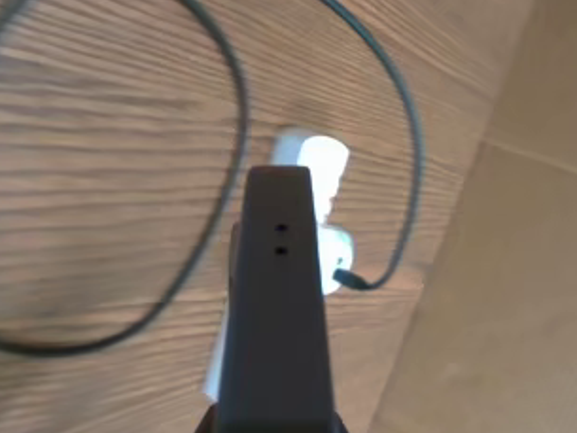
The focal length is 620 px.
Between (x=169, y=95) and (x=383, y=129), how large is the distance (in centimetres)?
25.2

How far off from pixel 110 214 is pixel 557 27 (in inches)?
22.86

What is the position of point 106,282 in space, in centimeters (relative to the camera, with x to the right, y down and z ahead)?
(-9.9, 3.6, 33.4)

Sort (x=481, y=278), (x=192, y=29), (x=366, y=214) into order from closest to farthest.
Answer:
(x=192, y=29) < (x=366, y=214) < (x=481, y=278)

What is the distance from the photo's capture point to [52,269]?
0.989 feet

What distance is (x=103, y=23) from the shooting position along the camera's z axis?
0.274 meters

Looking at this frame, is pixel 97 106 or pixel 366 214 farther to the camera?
pixel 366 214

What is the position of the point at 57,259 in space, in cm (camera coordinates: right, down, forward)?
(-11.4, 2.2, 30.2)

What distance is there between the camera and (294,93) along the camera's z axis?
40.7 cm

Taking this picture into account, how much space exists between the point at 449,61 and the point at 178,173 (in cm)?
34.0

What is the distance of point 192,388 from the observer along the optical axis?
1.446 ft

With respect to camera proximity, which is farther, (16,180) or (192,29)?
(192,29)

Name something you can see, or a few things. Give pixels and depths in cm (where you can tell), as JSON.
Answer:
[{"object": "phone", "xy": [279, 333], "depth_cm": 8.7}, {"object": "socket", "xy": [316, 167]}]

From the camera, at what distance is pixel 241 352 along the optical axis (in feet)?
0.274

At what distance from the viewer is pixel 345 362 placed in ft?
2.143

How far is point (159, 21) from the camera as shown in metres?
0.298

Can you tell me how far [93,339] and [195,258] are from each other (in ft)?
0.263

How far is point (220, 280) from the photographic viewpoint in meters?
0.420
